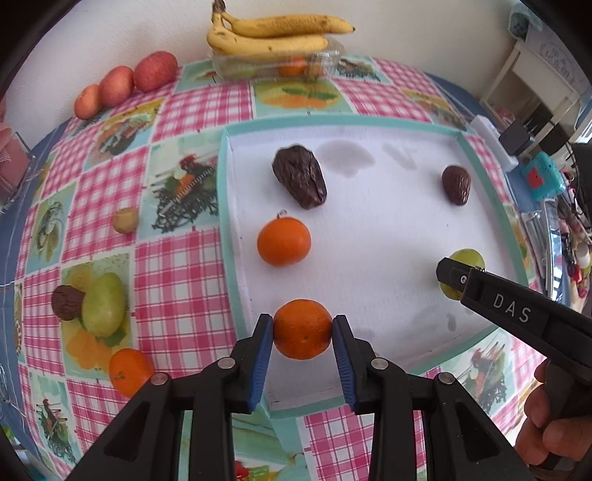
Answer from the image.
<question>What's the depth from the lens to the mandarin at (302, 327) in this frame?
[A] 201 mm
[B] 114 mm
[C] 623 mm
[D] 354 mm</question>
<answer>B</answer>
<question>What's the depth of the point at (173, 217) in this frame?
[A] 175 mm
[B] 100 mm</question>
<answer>A</answer>
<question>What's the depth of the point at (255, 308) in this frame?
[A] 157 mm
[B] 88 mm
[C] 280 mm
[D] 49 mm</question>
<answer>A</answer>
